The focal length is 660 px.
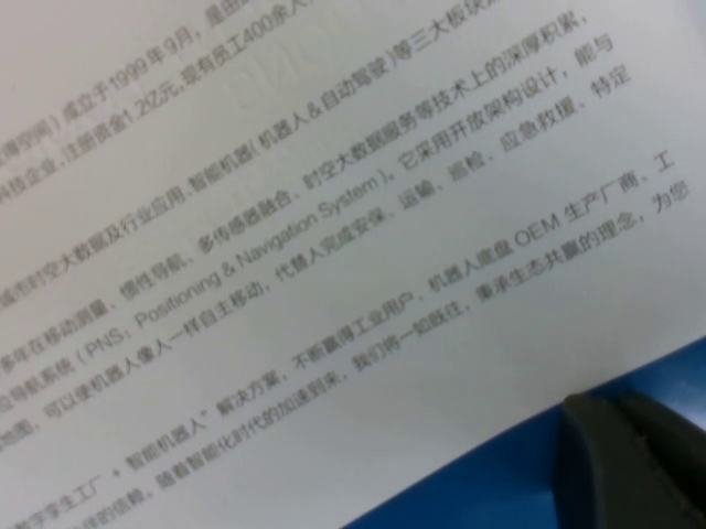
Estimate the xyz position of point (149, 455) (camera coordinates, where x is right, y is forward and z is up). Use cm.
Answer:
(-3.3, 11.1, -3.0)

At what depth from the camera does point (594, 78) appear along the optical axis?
10.3 centimetres

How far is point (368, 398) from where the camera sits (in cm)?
10.9

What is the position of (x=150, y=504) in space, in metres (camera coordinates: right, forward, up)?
(-0.033, 0.112, -0.039)

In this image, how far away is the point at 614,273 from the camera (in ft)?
0.35

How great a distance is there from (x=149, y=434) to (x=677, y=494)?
78 millimetres

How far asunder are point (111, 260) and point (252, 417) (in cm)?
3.4

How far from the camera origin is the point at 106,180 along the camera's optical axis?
0.11 m

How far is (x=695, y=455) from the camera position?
0.287ft

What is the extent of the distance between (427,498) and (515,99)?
6.6 centimetres

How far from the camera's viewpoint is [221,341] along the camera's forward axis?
0.11 m

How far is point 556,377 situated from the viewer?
107 millimetres

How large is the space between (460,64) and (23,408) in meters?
0.09

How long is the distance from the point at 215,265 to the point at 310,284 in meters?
0.02

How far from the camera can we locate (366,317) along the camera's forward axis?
10.7 cm

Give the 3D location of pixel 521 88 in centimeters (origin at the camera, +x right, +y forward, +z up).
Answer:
(2.7, 10.3, 2.9)

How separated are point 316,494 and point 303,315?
0.099ft

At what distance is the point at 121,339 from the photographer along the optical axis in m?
0.11
